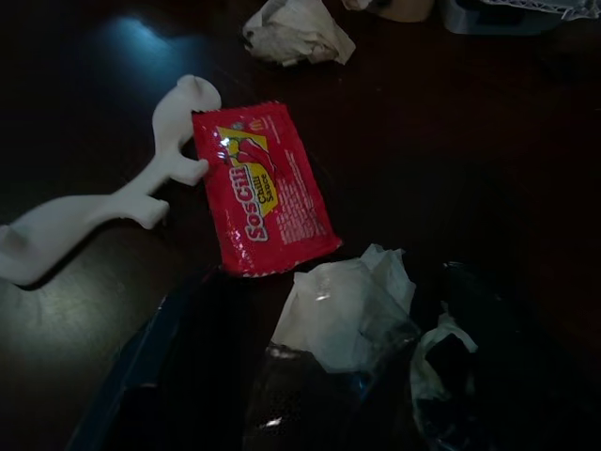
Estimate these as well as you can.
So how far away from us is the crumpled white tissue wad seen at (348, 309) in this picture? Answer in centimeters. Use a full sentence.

Relative to the camera, the crumpled white tissue wad seen at (348, 309) sits at a depth of 9.3 cm.

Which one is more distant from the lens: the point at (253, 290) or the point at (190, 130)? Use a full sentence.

Of the point at (253, 290) and the point at (190, 130), the more remote from the camera is the point at (190, 130).

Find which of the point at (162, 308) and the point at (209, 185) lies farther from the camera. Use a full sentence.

Out of the point at (162, 308) and the point at (209, 185), the one further from the camera is the point at (209, 185).

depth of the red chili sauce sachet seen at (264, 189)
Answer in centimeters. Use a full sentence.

The camera sees the red chili sauce sachet seen at (264, 189) at a depth of 11.5 cm.

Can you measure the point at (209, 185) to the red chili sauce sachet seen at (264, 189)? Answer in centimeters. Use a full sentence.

Taking depth into account, the point at (209, 185) and the red chili sauce sachet seen at (264, 189) are 1.7 cm apart.

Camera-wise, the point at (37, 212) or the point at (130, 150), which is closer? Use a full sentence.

Comparing how far the point at (37, 212) and the point at (130, 150) are from the camera, the nearer is the point at (37, 212).

